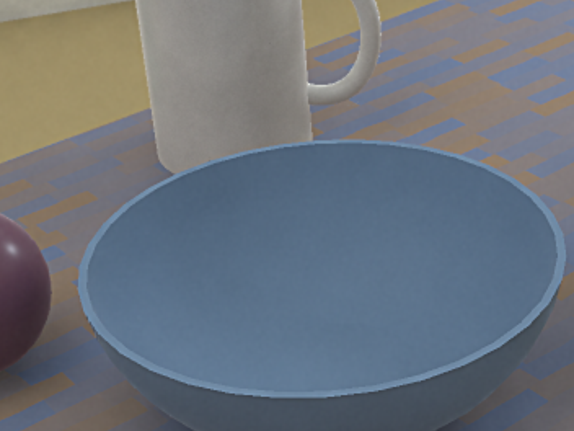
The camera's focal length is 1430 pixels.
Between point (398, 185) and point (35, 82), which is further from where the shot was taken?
point (35, 82)
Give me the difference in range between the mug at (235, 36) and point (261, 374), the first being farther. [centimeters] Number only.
10.7
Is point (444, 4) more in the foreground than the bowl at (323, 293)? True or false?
False
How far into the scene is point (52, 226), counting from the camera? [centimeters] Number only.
65.9
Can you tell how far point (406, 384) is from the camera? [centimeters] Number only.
43.7
